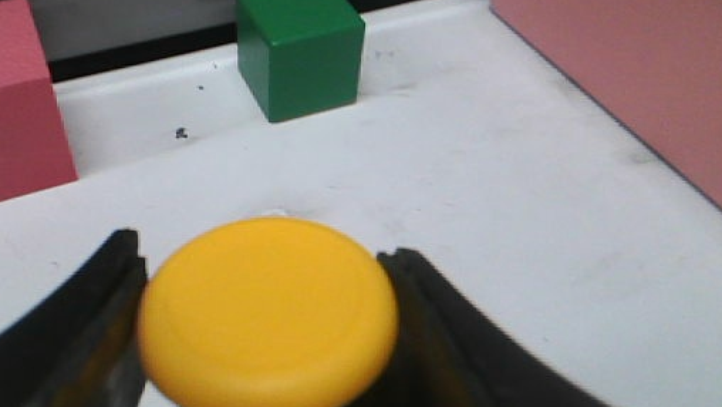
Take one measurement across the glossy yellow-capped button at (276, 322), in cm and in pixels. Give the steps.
Physical span ≈ 3.7 cm
Opposite edges: (138, 322), (397, 322)
Apparent span = 397 - 138 = 259 px
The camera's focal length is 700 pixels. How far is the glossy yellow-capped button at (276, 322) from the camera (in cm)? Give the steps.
Depth = focal length · physical span / apparent span = 700 · 3.7 / 259 = 10.0 cm
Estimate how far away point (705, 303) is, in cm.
27.6
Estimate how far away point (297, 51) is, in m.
0.32
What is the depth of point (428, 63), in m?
0.38
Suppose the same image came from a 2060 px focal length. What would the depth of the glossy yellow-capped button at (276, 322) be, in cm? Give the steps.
Depth = focal length · physical span / apparent span = 2060 · 3.7 / 259 = 29.4 cm
